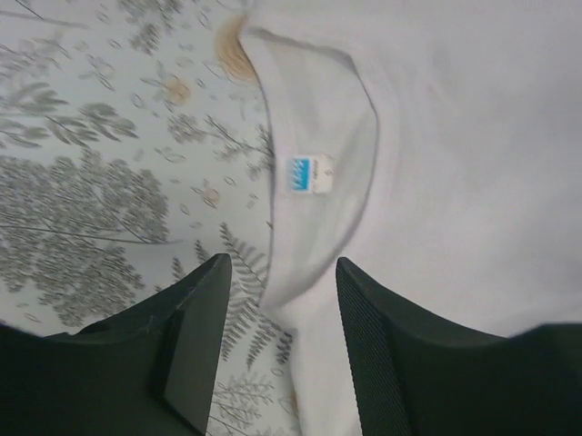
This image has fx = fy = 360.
Question: Camera distance of pixel (205, 97)?
[a] 217 mm [b] 151 mm
Answer: [a] 217 mm

Question: Assess if pixel (229, 376) is at a larger distance from the camera than pixel (227, 300).
[a] Yes [b] No
Answer: [a] Yes

Question: Report the depth value at pixel (292, 198).
[a] 234 mm [b] 455 mm
Answer: [a] 234 mm

Question: how far pixel (447, 79) from pixel (229, 376)
[a] 137 mm [b] 466 mm [c] 74 mm [d] 253 mm
Answer: [d] 253 mm

Question: Now determine: pixel (125, 174) or pixel (456, 281), which is farther from the camera?
[a] pixel (125, 174) [b] pixel (456, 281)
Answer: [b] pixel (456, 281)

